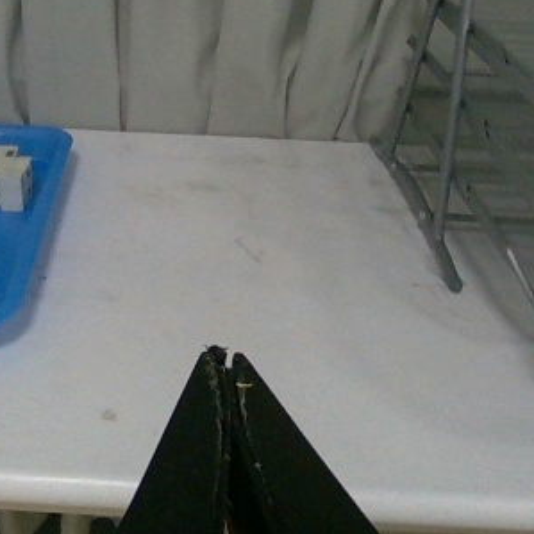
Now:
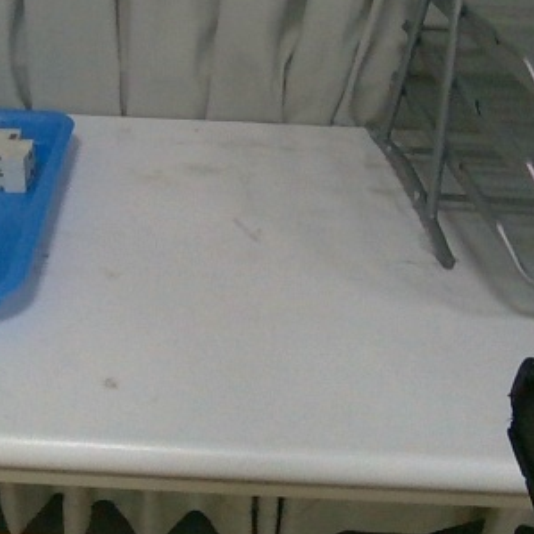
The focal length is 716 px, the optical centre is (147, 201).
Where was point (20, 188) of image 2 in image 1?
[17, 207]
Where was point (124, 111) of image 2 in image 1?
[123, 126]
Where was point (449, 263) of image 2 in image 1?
[456, 286]
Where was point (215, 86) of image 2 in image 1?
[216, 102]
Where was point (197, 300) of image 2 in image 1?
[198, 326]
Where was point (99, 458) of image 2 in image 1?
[97, 495]
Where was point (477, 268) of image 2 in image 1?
[486, 292]
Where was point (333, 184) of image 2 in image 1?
[336, 203]
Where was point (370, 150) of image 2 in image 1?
[374, 167]
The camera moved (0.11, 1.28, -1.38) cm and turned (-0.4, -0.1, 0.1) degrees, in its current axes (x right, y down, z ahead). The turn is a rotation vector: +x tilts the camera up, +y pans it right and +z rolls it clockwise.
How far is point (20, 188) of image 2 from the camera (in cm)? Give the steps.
Same point in image 1: (17, 207)
Lens distortion: small
Corrected for the turn = (17, 207) rotated by (0.4, 0.1, -0.1) degrees = (18, 202)
Parallax in y = 202 − 188 = 14 px
Pixels from centre = 202 − 201 = 1 px
Depth = (focal length × move down − pixels from centre × move ahead) / parallax = (716 × 1.28 − 1 × (-1.38)) / 14 = (916.48 − (-1.38)) / 14 = 917.86 / 14 = 65.6 cm
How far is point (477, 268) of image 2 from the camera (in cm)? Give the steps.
Same point in image 1: (486, 292)
Lens distortion: small
Corrected for the turn = (486, 292) rotated by (0.4, 0.1, -0.1) degrees = (487, 286)
Parallax in y = 286 − 268 = 18 px
Pixels from centre = 286 − 201 = 85 px
Depth = (focal length × move down − pixels from centre × move ahead) / parallax = (716 × 1.28 − 85 × (-1.38)) / 18 = (916.48 − (-117.3)) / 18 = 1033.78 / 18 = 57.4 cm
